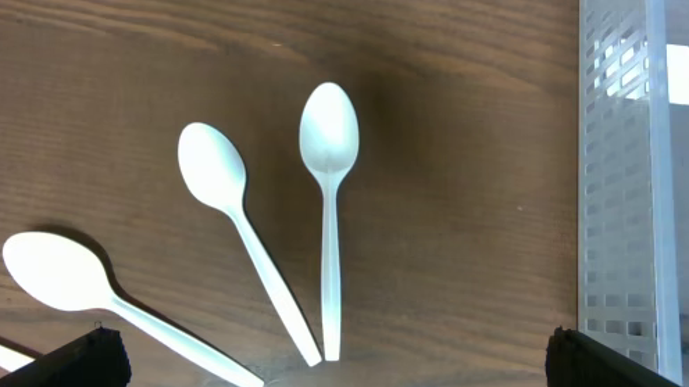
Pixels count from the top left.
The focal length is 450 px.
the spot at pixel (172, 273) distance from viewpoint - 267mm.
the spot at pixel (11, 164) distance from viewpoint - 276mm.
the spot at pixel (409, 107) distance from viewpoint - 301mm.
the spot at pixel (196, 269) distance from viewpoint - 269mm.
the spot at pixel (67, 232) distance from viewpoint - 269mm.
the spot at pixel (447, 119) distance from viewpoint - 301mm.
